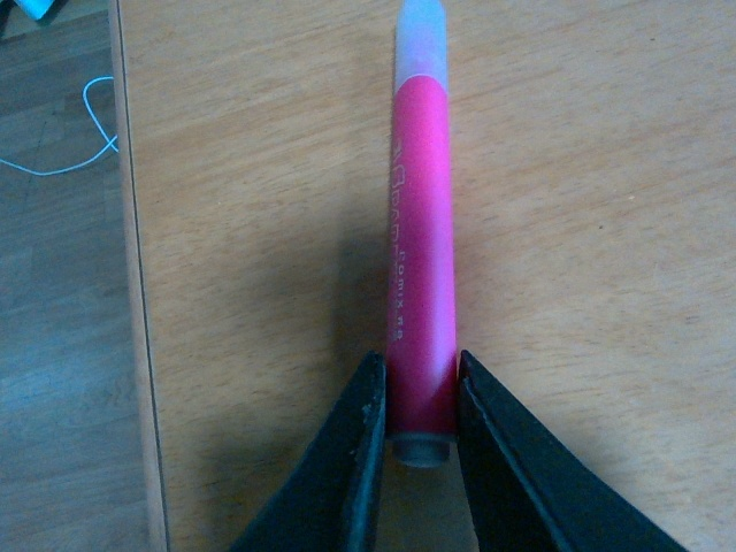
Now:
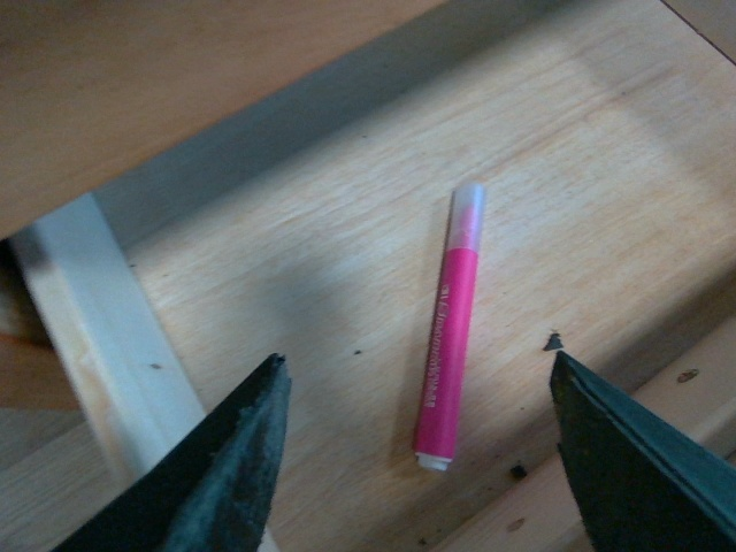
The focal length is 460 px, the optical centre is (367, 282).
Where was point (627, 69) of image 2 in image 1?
out of view
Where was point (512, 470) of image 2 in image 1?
out of view
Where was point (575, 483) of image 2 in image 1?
on the gripper
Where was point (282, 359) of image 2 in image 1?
on the gripper
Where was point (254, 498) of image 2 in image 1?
on the gripper
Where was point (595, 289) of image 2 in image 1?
out of view
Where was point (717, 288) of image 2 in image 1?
out of view
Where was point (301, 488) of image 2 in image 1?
out of view
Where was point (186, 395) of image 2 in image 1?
out of view
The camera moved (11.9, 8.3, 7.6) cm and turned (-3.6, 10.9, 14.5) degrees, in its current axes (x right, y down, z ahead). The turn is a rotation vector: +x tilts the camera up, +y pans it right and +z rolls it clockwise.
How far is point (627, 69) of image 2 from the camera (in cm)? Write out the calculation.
Match in image 1: out of view, so can't triangulate
Estimated depth ≈ 26.5 cm
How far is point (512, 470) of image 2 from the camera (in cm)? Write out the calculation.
Match in image 1: out of view, so can't triangulate
Estimated depth ≈ 19.4 cm
